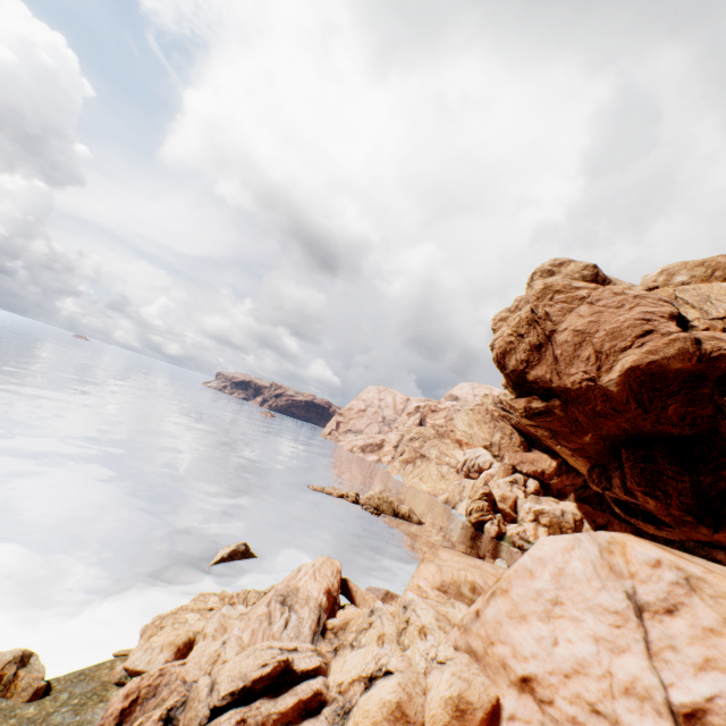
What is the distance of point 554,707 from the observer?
25.1 feet

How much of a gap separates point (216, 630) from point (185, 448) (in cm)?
4313

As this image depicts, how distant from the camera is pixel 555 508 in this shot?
61344 mm

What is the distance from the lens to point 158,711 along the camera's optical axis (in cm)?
963

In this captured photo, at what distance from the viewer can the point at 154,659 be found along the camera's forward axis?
39.5 ft

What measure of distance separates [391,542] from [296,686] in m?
32.7

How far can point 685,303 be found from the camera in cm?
3256

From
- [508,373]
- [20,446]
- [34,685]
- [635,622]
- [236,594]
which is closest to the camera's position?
[635,622]

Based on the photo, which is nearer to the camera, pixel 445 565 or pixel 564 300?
pixel 445 565

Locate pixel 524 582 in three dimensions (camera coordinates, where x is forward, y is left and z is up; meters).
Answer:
(8.92, -3.97, -5.39)

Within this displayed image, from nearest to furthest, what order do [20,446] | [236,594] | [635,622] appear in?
1. [635,622]
2. [236,594]
3. [20,446]

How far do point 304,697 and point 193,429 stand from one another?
2578 inches

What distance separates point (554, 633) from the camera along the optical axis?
8.16m

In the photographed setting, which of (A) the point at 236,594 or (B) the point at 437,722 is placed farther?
(A) the point at 236,594

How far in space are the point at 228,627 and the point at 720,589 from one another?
13.9 metres

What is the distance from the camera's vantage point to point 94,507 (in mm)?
25391

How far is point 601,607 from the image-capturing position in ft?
26.5

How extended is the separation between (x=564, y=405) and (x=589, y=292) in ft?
38.9

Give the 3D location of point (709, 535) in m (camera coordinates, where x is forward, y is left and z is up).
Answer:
(33.25, -31.74, -15.85)

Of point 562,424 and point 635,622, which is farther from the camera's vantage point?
point 562,424

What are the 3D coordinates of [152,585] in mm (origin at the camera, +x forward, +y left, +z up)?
(18984, 11005, -11658)

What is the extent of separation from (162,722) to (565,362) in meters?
36.8

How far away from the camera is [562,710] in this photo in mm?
7582
